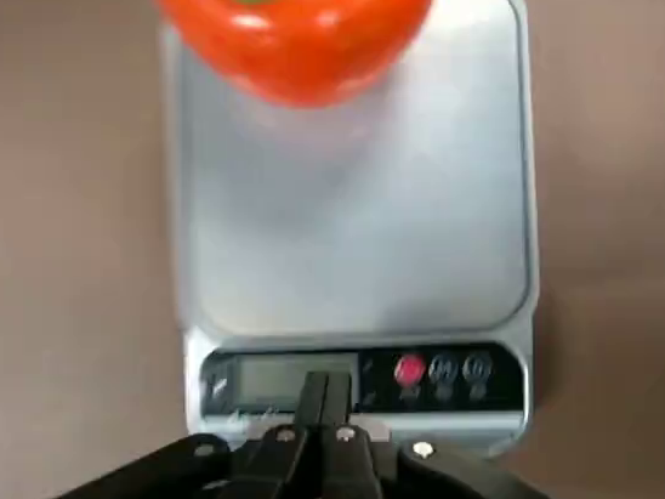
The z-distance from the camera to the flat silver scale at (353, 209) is 19.1 centimeters.
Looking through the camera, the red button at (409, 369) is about 20.6 centimeters away.
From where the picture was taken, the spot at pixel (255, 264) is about 19.3 centimeters away.
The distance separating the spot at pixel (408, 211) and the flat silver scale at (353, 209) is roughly 2.2 centimeters.
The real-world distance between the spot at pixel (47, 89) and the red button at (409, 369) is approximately 21.6 centimeters.
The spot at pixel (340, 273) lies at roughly 19.2 centimeters from the camera.
